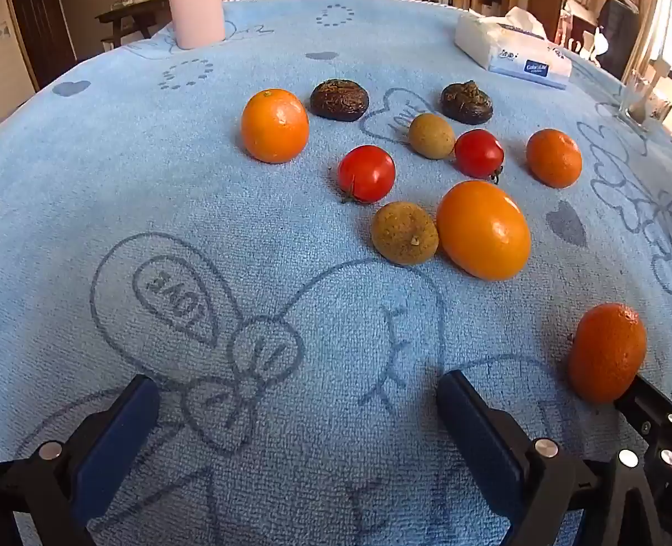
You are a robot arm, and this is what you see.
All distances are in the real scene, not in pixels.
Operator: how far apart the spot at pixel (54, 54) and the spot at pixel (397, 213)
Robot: 4578 mm.
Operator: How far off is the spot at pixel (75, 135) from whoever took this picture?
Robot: 167 mm.
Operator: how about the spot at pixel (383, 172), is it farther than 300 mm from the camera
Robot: No.
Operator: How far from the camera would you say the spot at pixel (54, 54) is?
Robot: 2273 mm.
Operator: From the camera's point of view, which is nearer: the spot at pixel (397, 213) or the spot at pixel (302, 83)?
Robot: The spot at pixel (397, 213).
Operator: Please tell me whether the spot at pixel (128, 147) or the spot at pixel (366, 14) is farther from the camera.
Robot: The spot at pixel (366, 14).
